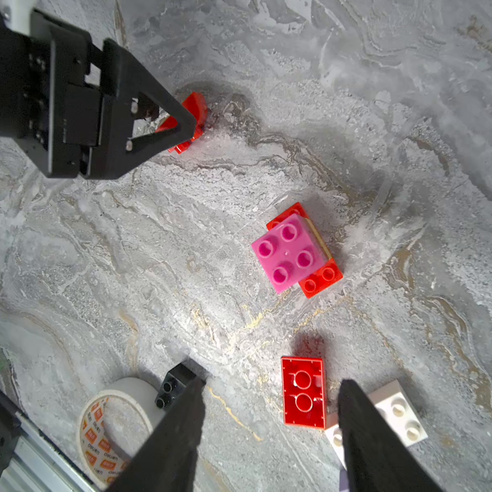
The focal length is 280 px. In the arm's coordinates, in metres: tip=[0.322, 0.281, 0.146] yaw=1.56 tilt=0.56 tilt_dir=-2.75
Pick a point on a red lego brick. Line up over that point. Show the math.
Red lego brick: pixel (303, 371)
Spot straight below the gripper: (315, 315)
Error right in the picture ≈ -0.007 m
Error up in the picture ≈ -0.035 m
Picture right, in the arm's axes = (cos(yaw), sin(yaw)) = (cos(1.56), sin(1.56)) = (0.011, 1.000)
Picture up, in the arm's axes = (-sin(yaw), cos(yaw)) = (-1.000, 0.011)
Move = error right × picture right + error up × picture up = -0.007 × (0.011, 1.000) + (-0.035) × (-1.000, 0.011) = (0.035, -0.007) m
Target = tip + move = (0.322, 0.281) + (0.035, -0.007) = (0.357, 0.274) m
Length of the move = √(0.035² + (-0.007)²) = 0.036 m
Lined up before moving (within 0.02 m)? 0.036 ≥ 0.02, so no
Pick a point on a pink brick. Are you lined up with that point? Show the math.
Pink brick: pixel (287, 250)
Spot straight below the gripper: (315, 315)
Error right in the picture ≈ -0.009 m
Error up in the picture ≈ 0.049 m
Picture right, in the arm's axes = (cos(yaw), sin(yaw)) = (cos(1.56), sin(1.56)) = (0.011, 1.000)
Picture up, in the arm's axes = (-sin(yaw), cos(yaw)) = (-1.000, 0.011)
Move = error right × picture right + error up × picture up = -0.009 × (0.011, 1.000) + 0.049 × (-1.000, 0.011) = (-0.049, -0.008) m
Target = tip + move = (0.322, 0.281) + (-0.049, -0.008) = (0.273, 0.273) m
Length of the move = √((-0.049)² + (-0.008)²) = 0.050 m
Lined up (within 0.02 m)? 0.050 ≥ 0.02, so no
